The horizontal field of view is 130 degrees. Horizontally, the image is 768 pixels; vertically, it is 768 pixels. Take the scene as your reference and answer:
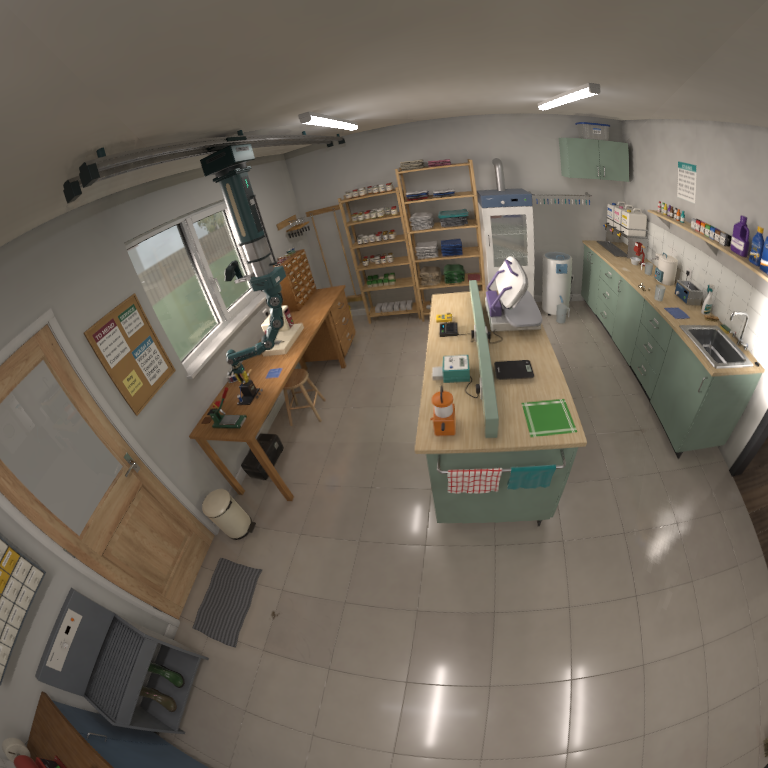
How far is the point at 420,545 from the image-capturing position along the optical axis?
6.630 feet

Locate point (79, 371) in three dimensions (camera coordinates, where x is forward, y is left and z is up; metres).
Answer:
(1.319, 1.670, 0.069)

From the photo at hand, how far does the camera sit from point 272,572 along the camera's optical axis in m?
2.012

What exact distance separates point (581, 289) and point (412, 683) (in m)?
4.664

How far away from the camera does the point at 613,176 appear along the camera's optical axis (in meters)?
2.705

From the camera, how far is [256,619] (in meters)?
1.731

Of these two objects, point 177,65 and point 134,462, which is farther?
point 134,462

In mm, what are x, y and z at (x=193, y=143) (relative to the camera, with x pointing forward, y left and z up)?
(1099, 876, 1105)

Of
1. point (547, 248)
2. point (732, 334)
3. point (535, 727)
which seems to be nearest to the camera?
point (535, 727)

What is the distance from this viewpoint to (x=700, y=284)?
1960 mm

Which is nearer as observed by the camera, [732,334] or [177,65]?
[177,65]

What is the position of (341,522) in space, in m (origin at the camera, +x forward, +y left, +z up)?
(2.271, 0.305, -0.993)

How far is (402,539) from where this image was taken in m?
2.081

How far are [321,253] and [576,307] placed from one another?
3503 millimetres

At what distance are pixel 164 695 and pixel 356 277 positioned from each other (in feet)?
16.071

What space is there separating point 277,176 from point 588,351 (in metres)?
4.097

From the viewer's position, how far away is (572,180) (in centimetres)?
309.8

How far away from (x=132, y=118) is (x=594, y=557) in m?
3.008

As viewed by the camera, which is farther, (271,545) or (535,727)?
(271,545)

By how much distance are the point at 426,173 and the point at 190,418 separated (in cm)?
357.7

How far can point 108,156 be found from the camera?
0.698m

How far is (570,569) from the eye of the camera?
5.337ft

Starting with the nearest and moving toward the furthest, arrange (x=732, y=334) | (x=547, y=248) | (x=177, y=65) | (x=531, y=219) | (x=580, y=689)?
(x=177, y=65)
(x=580, y=689)
(x=732, y=334)
(x=531, y=219)
(x=547, y=248)
